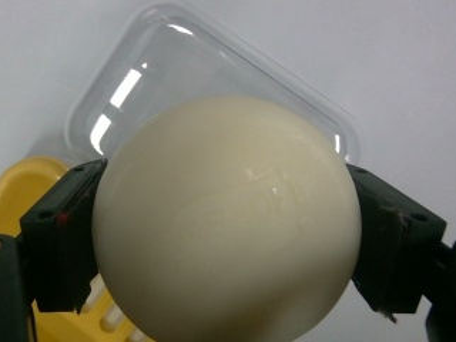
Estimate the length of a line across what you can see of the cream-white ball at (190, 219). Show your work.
Real size ≈ 6.6 cm
Endpoints: (93, 219), (359, 219)
Size in the image = 359 - 93 = 266 px
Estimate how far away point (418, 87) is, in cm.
15.6
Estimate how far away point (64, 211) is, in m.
0.071
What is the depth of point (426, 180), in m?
0.157
